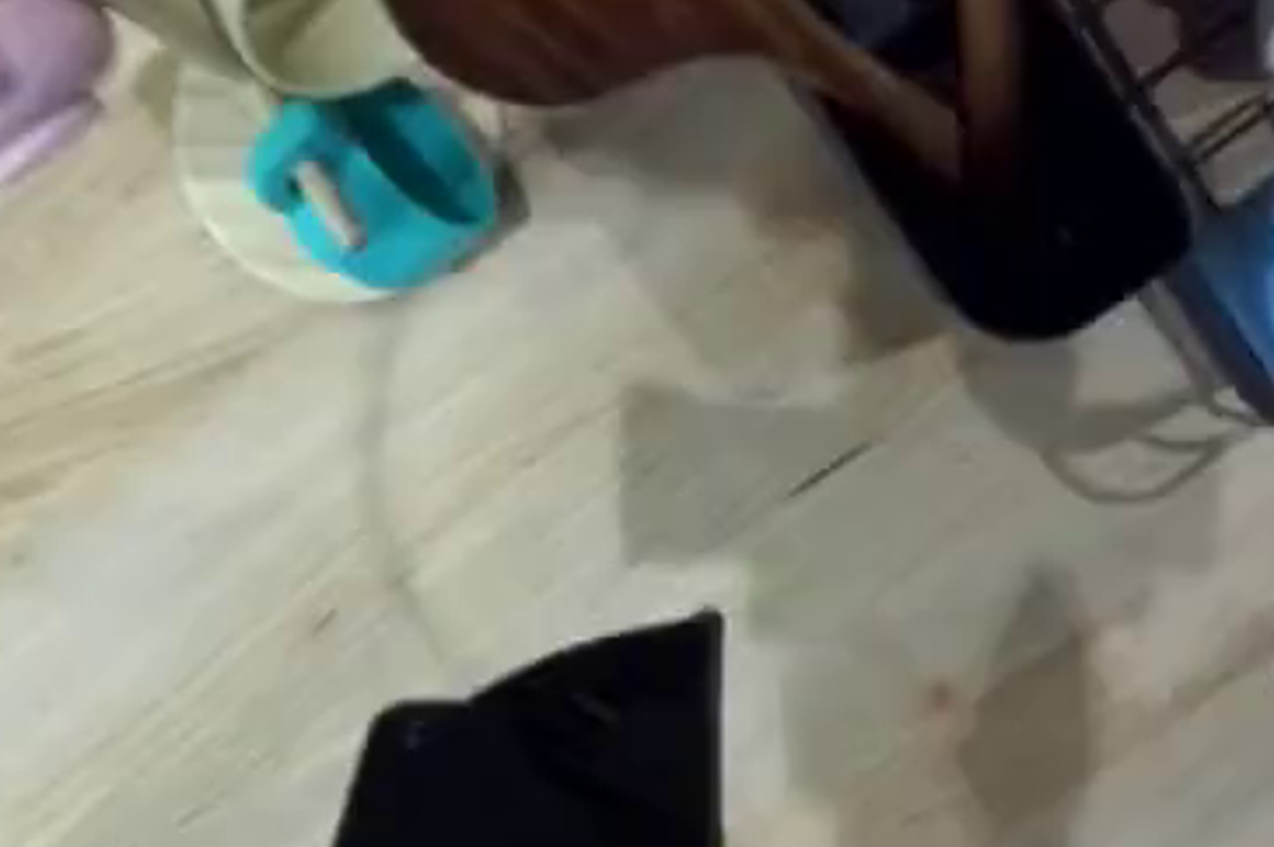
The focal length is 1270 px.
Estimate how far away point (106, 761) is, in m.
0.435
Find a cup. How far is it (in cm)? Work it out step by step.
Position in the image: (393, 148)
Edge pixels: (311, 104), (452, 264)
Apparent span = sqrt((452 - 311)^2 + (264 - 104)^2) = 213 px
Real span ≈ 5.4 cm
Distance from the camera = focal length * real span / apparent span = 1270 * 5.4 / 213 = 32.2 cm
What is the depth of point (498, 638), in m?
0.425
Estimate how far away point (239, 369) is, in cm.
41.4
